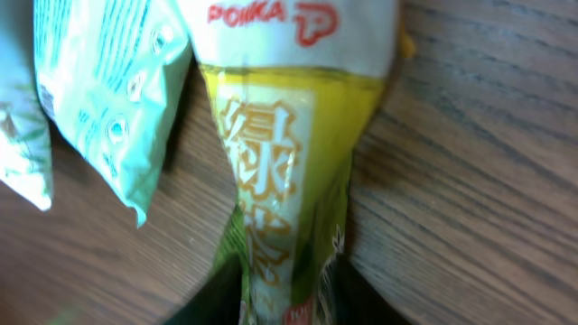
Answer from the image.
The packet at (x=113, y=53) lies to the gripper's left.
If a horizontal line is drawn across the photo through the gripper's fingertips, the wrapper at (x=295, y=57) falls above it.
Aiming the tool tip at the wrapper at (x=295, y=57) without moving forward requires 0.2 cm to the right and 6.6 cm up.
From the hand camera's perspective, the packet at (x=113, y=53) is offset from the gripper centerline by 6.3 cm up.
